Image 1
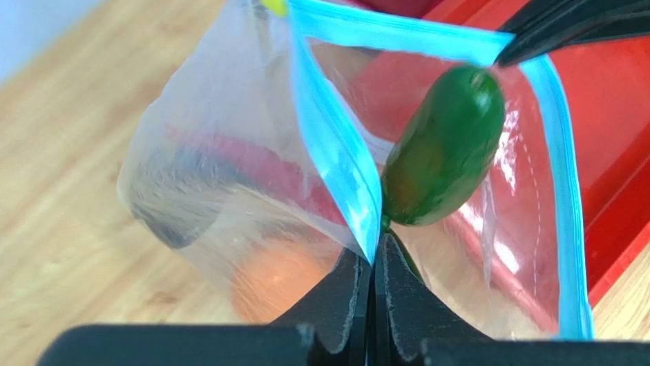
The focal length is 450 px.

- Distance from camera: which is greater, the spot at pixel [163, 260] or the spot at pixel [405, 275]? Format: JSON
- {"answer": "spot at pixel [163, 260]"}
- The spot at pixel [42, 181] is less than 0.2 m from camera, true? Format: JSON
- {"answer": false}
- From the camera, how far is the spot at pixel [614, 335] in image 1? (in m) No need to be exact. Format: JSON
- {"answer_m": 0.45}
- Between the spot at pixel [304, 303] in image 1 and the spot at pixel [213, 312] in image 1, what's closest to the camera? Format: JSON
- {"answer": "spot at pixel [304, 303] in image 1"}
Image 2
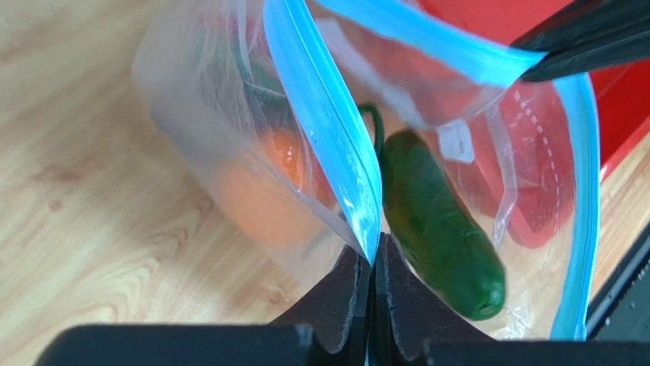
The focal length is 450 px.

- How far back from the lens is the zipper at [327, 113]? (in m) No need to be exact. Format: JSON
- {"answer_m": 0.12}
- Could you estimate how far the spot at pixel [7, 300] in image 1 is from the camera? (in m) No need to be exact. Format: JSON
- {"answer_m": 0.42}
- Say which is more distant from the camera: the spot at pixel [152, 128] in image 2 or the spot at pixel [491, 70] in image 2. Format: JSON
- {"answer": "spot at pixel [152, 128] in image 2"}
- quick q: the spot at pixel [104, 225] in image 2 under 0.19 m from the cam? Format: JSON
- {"answer": false}
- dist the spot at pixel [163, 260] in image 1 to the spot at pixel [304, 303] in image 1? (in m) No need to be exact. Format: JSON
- {"answer_m": 0.37}
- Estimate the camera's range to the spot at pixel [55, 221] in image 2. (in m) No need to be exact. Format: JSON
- {"answer_m": 0.32}
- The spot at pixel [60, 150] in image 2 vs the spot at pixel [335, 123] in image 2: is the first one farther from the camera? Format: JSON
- {"answer": true}
